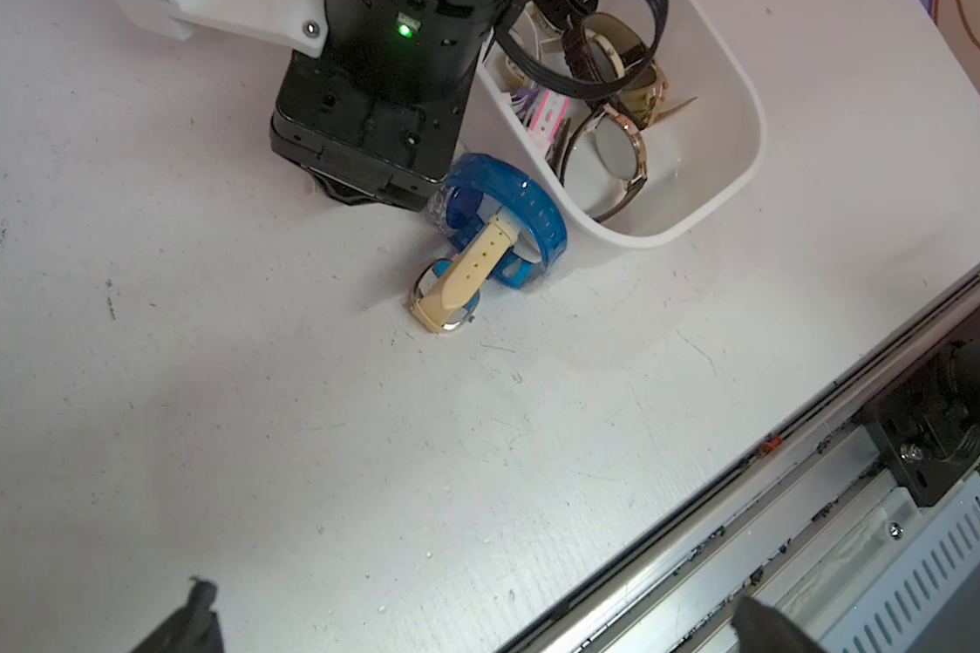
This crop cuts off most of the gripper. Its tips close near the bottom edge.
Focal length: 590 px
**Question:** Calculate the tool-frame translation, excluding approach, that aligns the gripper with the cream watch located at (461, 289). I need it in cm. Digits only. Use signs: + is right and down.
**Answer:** (-0.4, 2.4)

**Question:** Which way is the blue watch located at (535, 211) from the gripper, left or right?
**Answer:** right

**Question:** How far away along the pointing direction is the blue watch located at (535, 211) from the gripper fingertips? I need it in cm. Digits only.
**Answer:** 20.9

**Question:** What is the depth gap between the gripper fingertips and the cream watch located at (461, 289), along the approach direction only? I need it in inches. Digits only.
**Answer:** 7.0

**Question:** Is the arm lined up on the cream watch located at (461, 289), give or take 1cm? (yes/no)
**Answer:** no

